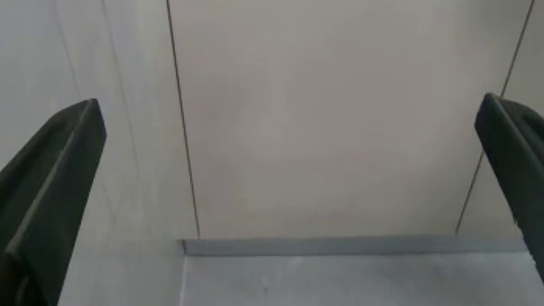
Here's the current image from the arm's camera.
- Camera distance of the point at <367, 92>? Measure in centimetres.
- Approx. 60.5 cm
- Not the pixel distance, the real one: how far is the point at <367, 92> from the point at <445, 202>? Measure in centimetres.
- Approx. 23.6 cm
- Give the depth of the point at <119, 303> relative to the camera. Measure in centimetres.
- Approx. 45.5 cm
